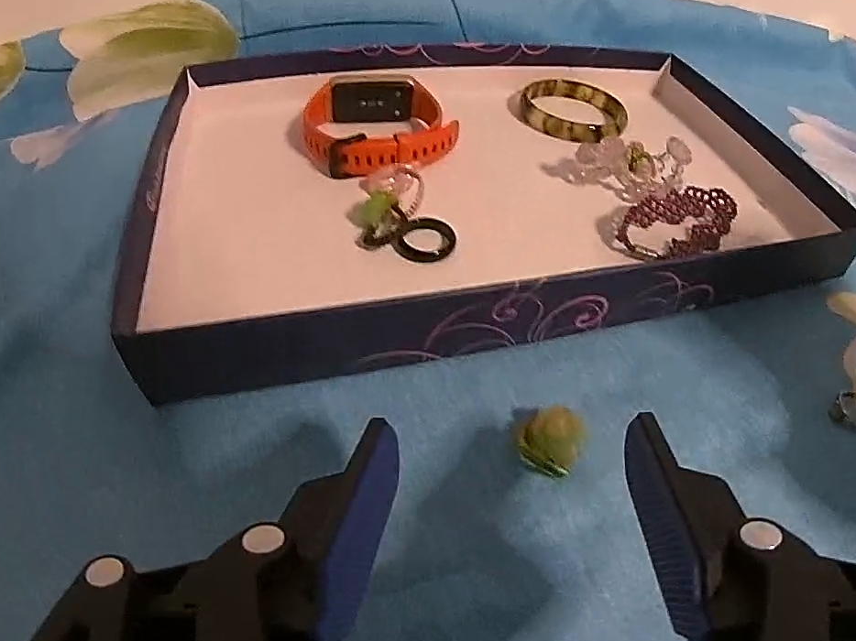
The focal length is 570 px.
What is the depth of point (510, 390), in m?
0.171
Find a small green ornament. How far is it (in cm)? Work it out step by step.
Location: (552, 440)
Endpoints: (533, 470), (564, 407)
Size in the image = √((564 − 533)² + (470 − 407)²) = 70 px
Real size ≈ 2.0 cm
Depth = focal length × real size / size in the image = 570 × 2.0 / 70 = 16.3 cm
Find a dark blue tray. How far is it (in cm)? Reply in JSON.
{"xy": [488, 326], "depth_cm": 16.9}
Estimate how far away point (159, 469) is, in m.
0.129
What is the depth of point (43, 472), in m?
0.116
